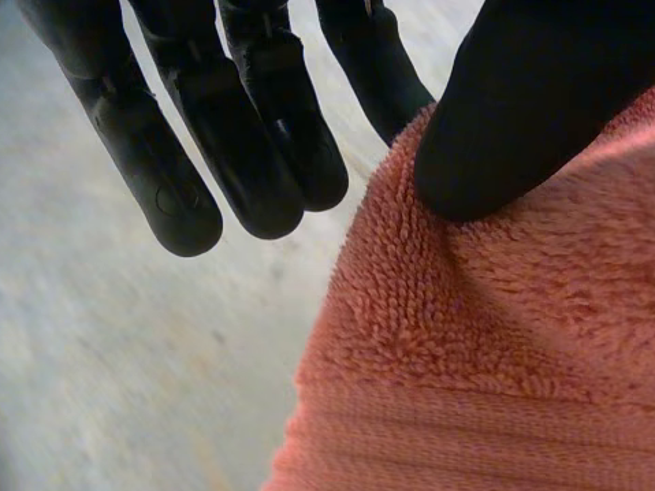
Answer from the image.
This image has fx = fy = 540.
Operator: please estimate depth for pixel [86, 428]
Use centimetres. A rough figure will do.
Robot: ~61cm
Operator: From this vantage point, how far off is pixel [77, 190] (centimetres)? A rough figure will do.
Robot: ~80cm
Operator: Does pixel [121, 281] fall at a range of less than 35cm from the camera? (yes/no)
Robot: no
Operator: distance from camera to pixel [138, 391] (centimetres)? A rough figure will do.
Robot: ~62cm
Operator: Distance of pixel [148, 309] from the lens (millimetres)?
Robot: ~672mm
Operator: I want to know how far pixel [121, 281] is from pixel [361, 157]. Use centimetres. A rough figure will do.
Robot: ~36cm
